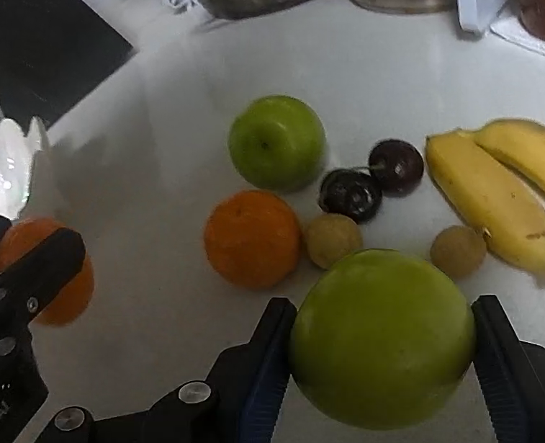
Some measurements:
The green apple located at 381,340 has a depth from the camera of 3.6in.
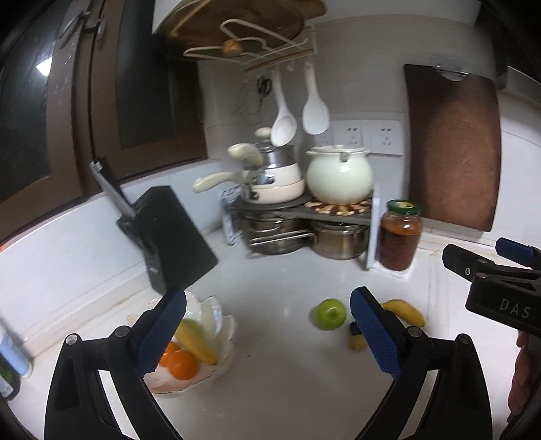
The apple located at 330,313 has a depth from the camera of 11.3in.
